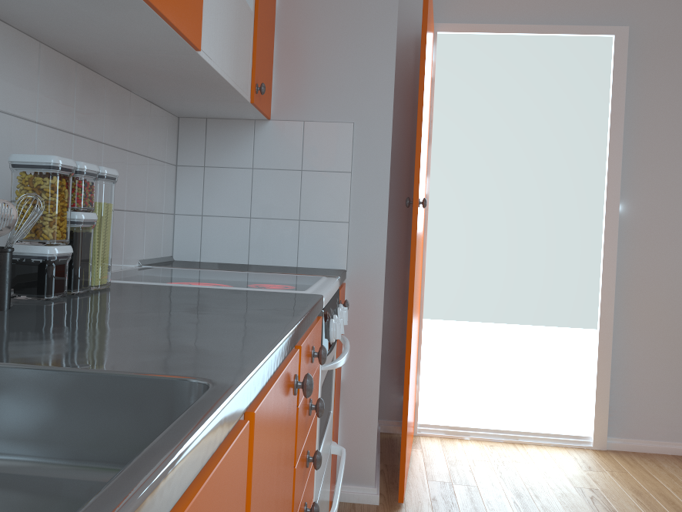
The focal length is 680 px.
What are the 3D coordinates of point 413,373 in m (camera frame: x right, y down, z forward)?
(0.31, 0.50, 2.96)

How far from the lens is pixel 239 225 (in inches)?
101

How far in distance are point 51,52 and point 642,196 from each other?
281 cm

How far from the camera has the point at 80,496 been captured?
0.65 meters

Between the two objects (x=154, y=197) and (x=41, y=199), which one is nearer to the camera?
(x=41, y=199)

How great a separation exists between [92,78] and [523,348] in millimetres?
12187

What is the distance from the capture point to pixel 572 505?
8.80 feet

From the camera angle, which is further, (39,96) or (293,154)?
(293,154)

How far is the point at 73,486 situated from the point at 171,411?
0.12 metres

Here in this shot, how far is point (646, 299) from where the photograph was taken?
3.39m

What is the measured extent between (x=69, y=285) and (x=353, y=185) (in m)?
1.40

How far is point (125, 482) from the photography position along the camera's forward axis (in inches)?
15.8

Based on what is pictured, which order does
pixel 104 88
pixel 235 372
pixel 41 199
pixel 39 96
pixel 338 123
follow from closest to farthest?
pixel 235 372
pixel 41 199
pixel 39 96
pixel 104 88
pixel 338 123

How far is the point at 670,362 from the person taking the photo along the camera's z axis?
340 centimetres

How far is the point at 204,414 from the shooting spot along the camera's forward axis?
21.8 inches

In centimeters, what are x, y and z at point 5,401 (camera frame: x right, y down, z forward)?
(-34, 15, 69)

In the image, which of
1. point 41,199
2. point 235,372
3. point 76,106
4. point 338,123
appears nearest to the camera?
point 235,372

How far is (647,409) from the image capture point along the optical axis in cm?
341

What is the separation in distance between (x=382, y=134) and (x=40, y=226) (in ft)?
5.09

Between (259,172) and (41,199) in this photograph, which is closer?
(41,199)

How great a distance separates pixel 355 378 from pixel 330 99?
1.05 meters

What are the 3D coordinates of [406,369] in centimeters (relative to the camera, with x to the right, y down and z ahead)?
(24, 42, 255)

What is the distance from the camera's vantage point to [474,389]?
942cm
